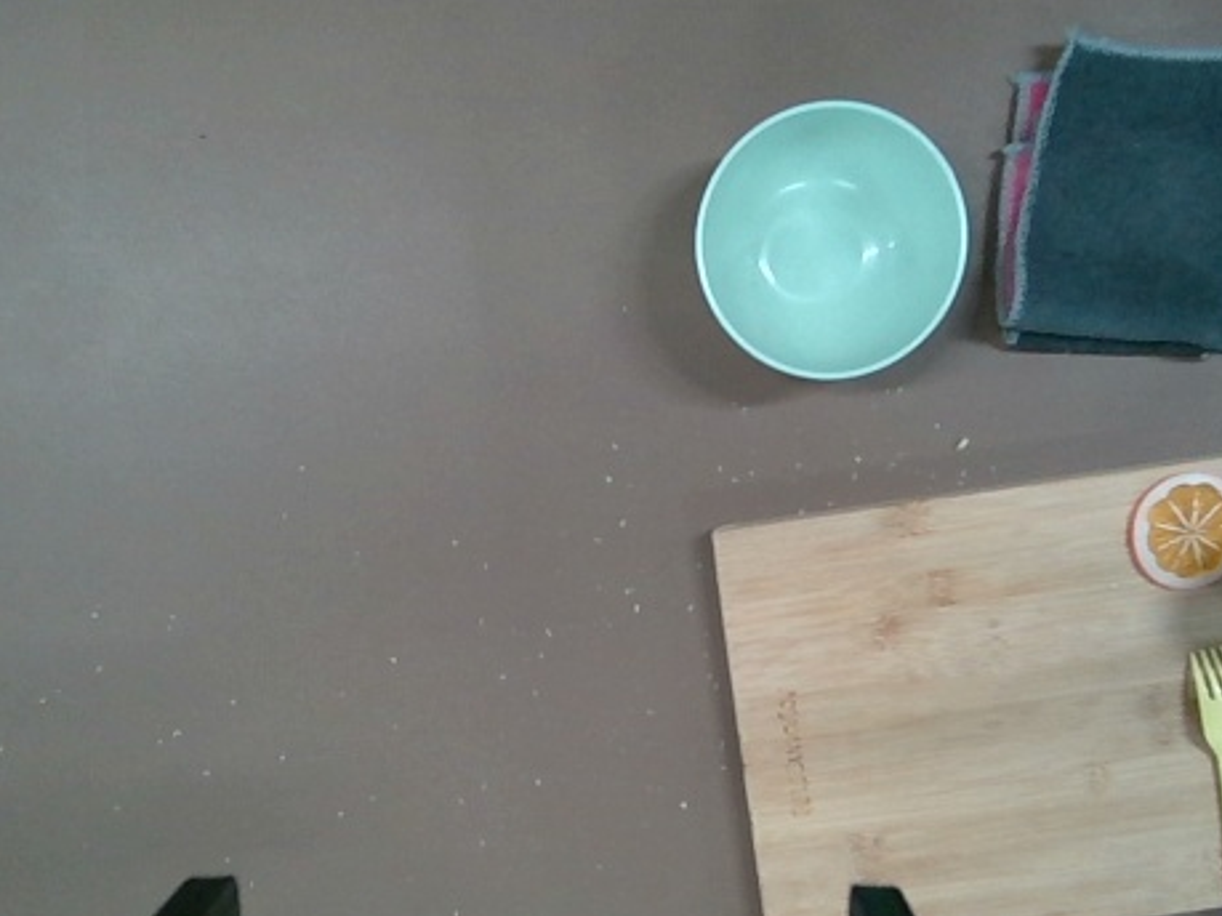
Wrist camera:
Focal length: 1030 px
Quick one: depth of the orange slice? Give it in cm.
50.3 cm

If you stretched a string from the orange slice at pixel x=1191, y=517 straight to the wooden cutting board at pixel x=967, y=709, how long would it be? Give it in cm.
14.4 cm

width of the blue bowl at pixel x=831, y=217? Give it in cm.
11.8 cm

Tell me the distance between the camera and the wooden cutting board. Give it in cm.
52.5 cm

